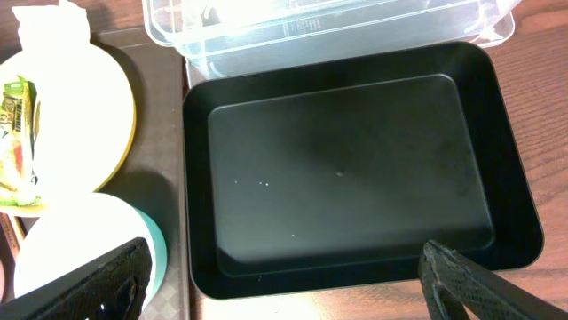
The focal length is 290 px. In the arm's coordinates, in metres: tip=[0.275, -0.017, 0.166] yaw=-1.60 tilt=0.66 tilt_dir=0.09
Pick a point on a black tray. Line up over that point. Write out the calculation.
Black tray: at (353, 161)
Where the gripper would land: (300, 239)
Gap right in the image ≈ 0.051 m
Gap up in the image ≈ 0.072 m
Image right, in the arm's axes = (cos(yaw), sin(yaw)) = (cos(-1.60), sin(-1.60)) = (-0.029, -1.000)
Image up, in the arm's axes = (-sin(yaw), cos(yaw)) = (1.000, -0.029)
Move = gap right × image right + gap up × image up = 0.051 × (-0.029, -1.000) + 0.072 × (1.000, -0.029) = (0.071, -0.053) m
Target = tip + move = (0.275, -0.017) + (0.071, -0.053) = (0.346, -0.070) m
Length of the move = √(0.071² + (-0.053)²) = 0.089 m
Lined up already (within 0.02 m)? 0.089 ≥ 0.02, so no
